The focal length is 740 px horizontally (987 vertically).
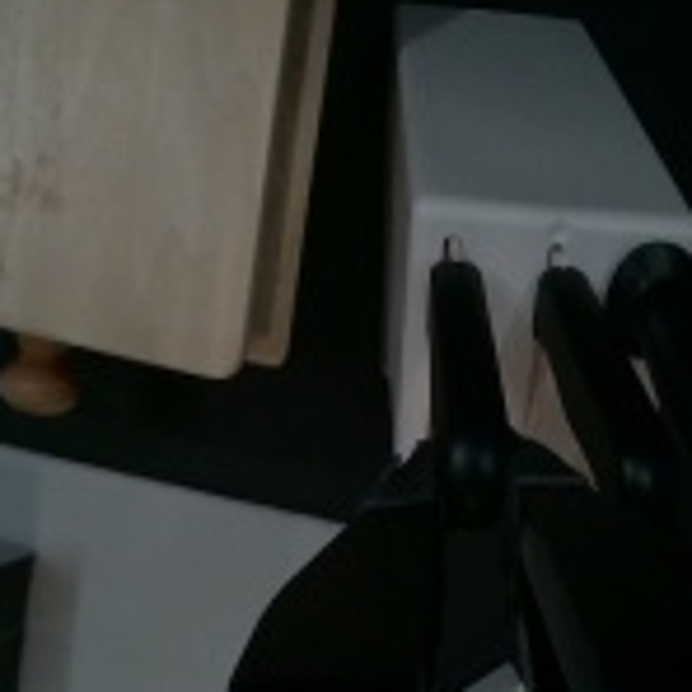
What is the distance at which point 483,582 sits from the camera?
309mm

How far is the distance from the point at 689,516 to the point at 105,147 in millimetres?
252

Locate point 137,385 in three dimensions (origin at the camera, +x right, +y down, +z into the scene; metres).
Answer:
(-0.085, 0.013, 0.314)

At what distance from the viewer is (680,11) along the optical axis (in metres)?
0.304

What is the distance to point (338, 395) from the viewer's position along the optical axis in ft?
1.017

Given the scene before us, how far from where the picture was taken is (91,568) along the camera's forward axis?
314 mm

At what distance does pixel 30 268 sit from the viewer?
20.1 cm

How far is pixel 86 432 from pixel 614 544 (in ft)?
0.865

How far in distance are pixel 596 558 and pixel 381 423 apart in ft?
0.720

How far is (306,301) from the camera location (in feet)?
1.020

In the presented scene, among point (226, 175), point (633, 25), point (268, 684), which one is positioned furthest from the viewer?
point (633, 25)

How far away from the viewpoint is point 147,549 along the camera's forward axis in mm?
313

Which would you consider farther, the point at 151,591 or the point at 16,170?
the point at 151,591

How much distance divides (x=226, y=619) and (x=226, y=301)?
148 mm

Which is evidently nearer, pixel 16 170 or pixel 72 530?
pixel 16 170

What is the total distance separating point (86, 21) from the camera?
199 mm

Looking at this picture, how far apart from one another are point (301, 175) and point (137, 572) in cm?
14.0

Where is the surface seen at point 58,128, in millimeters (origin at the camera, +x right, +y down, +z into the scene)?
(-73, -42, 200)

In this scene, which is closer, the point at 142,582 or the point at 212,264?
the point at 212,264

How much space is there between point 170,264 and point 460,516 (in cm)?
10.6

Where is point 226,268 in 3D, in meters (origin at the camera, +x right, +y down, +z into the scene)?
(-0.031, -0.015, 0.199)

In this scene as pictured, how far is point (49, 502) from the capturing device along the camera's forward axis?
0.315 metres

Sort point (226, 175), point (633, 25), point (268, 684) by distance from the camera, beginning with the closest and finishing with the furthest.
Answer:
point (268, 684) → point (226, 175) → point (633, 25)
